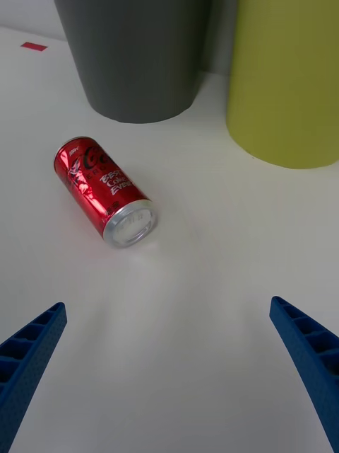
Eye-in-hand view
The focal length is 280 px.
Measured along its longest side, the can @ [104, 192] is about 11.3 centimeters.
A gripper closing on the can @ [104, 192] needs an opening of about 4.7 centimeters.
